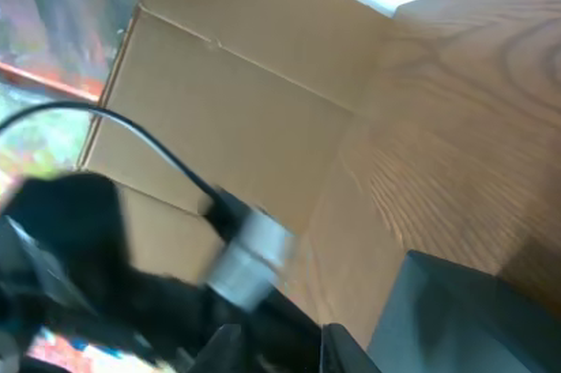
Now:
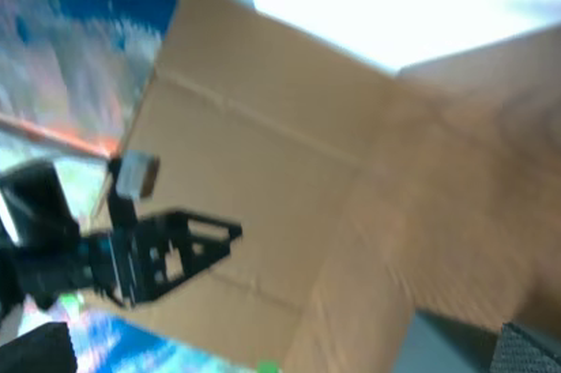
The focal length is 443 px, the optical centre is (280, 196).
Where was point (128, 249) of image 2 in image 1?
moved
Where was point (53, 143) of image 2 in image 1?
[34, 86]
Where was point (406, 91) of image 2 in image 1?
[402, 31]
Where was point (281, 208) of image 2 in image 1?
[272, 155]
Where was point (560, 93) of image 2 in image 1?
out of view
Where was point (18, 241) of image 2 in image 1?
moved
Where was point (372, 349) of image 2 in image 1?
[362, 292]
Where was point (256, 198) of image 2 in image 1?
[246, 143]
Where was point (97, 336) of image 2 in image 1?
hidden
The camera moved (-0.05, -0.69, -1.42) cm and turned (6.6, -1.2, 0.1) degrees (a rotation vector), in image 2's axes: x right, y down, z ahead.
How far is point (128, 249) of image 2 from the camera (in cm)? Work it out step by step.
In image 1: it moved, so can't triangulate
Estimated depth ≈ 36.4 cm
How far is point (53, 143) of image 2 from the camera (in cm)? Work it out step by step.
In image 1: (34, 86)
Lens distortion: small
With the camera's turn undone = (34, 86) rotated by (-6.6, 1.2, -0.1) degrees = (51, 140)
Shift in y = 140 - 143 = -3 px, too small to triangulate
Estimated depth ≈ 104.7 cm
